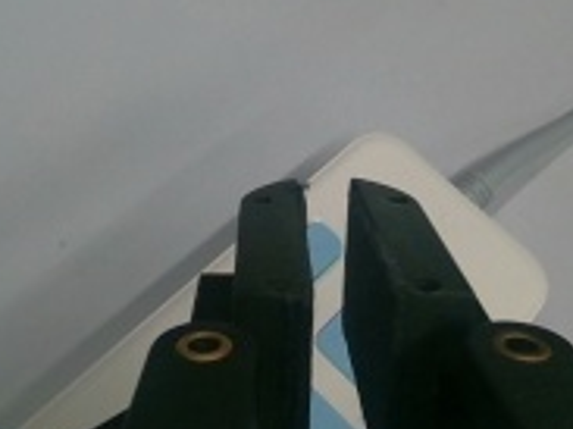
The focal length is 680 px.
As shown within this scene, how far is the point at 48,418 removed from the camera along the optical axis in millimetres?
153

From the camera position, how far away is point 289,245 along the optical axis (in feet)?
0.300

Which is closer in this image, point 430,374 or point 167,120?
point 430,374

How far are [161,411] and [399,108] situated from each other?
201 mm

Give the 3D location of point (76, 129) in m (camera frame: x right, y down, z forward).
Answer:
(-0.068, -0.027, 0.216)

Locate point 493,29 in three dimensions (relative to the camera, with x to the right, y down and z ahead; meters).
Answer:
(0.083, -0.075, 0.276)

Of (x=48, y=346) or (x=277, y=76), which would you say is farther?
(x=277, y=76)

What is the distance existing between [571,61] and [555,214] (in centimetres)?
7.5

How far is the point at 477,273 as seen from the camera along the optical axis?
0.192 metres

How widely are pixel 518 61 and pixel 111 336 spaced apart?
0.619 feet

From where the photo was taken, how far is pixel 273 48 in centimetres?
24.8

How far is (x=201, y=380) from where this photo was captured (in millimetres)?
68

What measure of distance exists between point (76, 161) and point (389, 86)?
0.116m

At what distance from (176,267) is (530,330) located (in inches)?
5.56

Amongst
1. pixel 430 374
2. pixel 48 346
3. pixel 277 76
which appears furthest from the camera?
pixel 277 76

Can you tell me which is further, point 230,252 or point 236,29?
point 236,29

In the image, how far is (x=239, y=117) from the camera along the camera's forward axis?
232mm

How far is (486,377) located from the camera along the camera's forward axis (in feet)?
0.225

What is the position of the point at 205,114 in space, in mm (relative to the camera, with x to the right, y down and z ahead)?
(-28, -34, 229)

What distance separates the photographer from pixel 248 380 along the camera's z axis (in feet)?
0.223

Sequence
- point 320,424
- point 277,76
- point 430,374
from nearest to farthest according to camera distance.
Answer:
1. point 430,374
2. point 320,424
3. point 277,76

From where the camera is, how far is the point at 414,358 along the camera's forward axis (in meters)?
0.079
